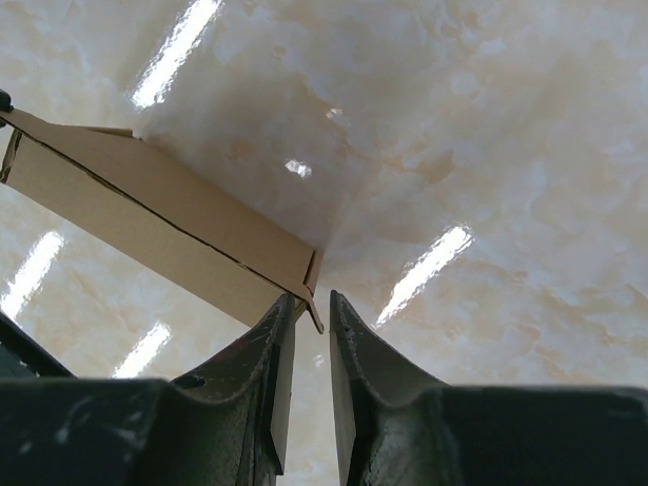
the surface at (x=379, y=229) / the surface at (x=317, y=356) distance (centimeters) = 9
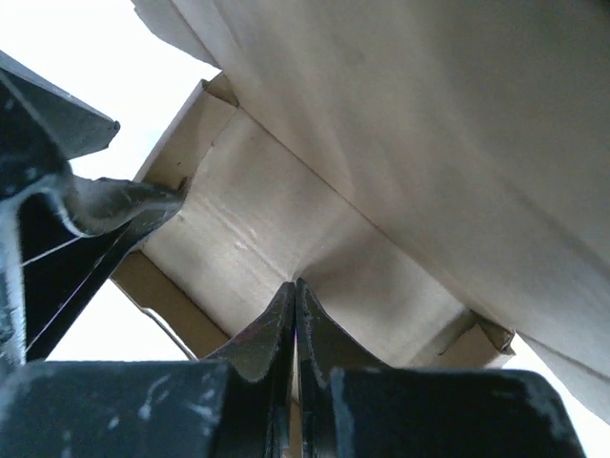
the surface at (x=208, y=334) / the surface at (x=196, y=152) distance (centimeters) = 8
